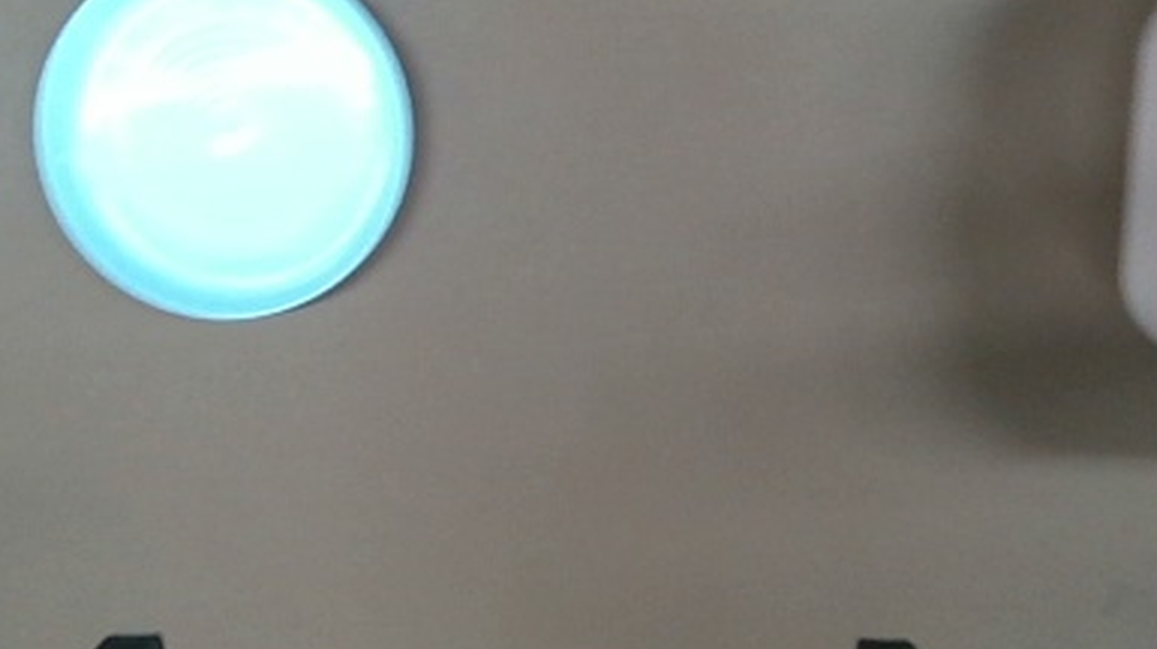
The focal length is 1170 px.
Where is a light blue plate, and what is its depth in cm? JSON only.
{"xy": [223, 109], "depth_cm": 59.5}
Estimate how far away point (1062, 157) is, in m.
0.602
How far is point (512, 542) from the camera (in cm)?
62.9
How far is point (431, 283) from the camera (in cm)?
61.2
